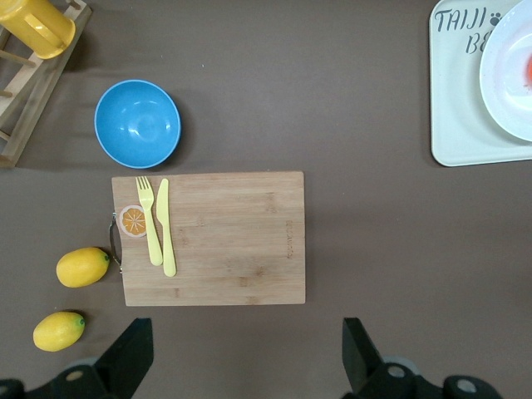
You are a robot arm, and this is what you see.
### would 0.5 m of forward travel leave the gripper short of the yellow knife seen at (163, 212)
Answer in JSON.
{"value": false}

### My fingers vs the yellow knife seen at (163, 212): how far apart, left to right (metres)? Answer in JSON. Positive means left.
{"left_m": 0.171}

